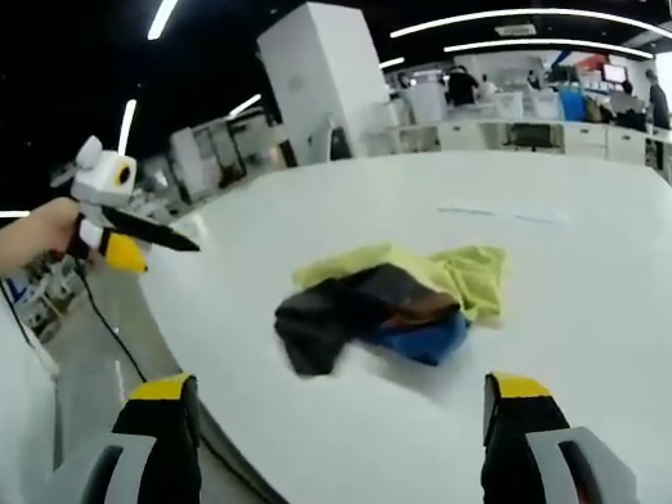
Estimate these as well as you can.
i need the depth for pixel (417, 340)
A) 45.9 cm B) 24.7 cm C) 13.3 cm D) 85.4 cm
B
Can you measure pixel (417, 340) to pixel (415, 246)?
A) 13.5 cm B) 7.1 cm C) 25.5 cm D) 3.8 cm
C
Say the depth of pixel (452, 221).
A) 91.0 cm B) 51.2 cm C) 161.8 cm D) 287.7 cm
B
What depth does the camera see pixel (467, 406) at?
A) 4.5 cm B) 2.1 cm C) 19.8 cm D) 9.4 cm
C
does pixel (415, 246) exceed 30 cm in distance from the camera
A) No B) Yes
B
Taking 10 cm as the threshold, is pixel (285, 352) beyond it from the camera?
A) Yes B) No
A
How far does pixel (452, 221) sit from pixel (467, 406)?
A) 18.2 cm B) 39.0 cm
B
